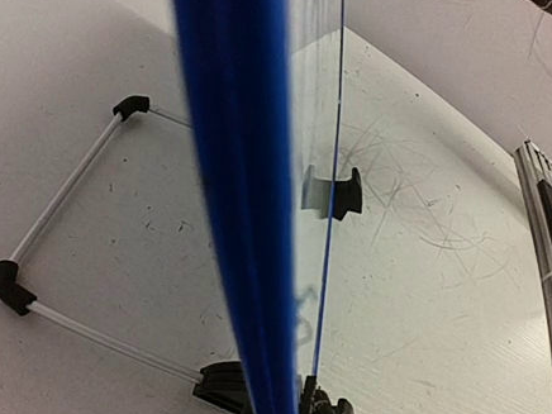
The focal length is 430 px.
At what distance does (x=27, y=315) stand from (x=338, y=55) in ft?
1.492

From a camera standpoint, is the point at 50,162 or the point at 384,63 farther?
the point at 384,63

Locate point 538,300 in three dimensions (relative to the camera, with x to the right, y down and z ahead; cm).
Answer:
(26.5, 9.8, 37.6)

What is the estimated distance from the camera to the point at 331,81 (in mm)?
440

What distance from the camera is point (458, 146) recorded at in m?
0.514

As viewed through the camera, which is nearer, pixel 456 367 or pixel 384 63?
pixel 456 367

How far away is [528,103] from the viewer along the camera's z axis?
59.2 centimetres

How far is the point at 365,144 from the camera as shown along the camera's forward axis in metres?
0.392

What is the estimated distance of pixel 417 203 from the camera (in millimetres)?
373

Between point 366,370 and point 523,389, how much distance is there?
6.27 inches

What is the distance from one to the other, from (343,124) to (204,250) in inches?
8.48

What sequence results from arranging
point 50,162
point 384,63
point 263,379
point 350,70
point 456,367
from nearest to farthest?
1. point 263,379
2. point 50,162
3. point 456,367
4. point 350,70
5. point 384,63

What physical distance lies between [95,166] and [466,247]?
31.3cm

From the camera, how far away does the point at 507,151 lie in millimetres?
650

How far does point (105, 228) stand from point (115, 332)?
0.057 metres

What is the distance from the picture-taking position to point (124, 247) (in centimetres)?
21.0

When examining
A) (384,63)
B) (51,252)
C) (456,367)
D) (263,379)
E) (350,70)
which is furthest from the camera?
(384,63)

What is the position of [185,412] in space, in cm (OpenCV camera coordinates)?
(-4.0, 9.0, 17.2)

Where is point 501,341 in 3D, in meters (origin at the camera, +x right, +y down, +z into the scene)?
(0.182, 0.111, 0.306)

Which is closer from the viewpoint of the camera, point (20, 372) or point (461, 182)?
point (20, 372)

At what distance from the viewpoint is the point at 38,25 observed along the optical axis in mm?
279

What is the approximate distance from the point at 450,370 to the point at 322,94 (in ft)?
0.910

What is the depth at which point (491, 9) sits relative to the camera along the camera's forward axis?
0.534 m
